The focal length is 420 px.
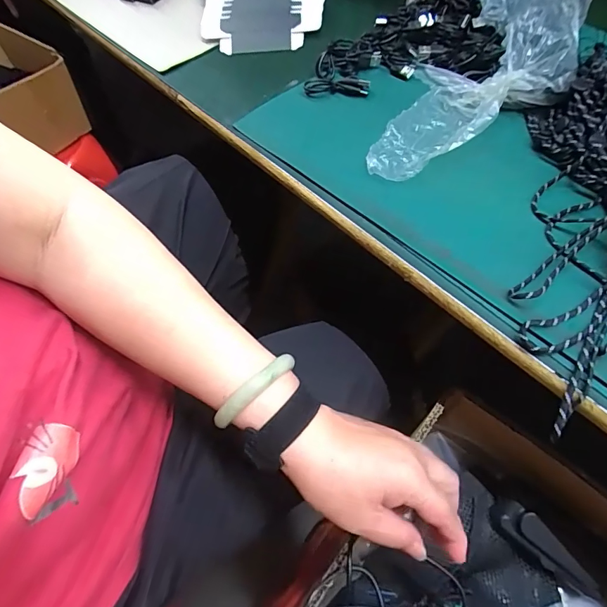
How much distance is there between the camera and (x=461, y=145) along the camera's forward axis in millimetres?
357

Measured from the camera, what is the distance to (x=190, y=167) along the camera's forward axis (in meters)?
0.541

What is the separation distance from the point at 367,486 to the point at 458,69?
0.401 m

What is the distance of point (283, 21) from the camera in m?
0.513

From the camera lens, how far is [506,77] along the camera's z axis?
1.156 feet

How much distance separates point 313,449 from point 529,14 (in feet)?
1.381

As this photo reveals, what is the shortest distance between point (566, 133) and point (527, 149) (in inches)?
1.29

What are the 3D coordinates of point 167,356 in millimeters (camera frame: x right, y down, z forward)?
(-91, 35, 288)

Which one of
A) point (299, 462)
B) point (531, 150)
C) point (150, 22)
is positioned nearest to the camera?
point (299, 462)

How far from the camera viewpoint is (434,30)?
0.436 meters

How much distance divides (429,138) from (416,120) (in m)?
0.031

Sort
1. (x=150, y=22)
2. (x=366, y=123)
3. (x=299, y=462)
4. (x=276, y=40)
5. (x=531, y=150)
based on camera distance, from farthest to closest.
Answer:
1. (x=150, y=22)
2. (x=276, y=40)
3. (x=366, y=123)
4. (x=531, y=150)
5. (x=299, y=462)

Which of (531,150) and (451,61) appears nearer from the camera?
(531,150)

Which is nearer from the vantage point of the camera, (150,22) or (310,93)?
(310,93)

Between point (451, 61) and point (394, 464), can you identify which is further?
point (451, 61)

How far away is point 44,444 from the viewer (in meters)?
0.259

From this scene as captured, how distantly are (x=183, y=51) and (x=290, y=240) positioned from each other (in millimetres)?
307

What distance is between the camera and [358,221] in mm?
355

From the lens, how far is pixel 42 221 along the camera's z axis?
26.7 cm

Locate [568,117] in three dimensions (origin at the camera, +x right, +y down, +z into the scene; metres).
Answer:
(0.240, -0.168, 0.353)

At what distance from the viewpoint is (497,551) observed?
1.366 feet

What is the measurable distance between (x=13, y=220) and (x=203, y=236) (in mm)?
318

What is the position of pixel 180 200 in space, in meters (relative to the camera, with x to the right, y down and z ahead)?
(-0.166, -0.141, 0.560)
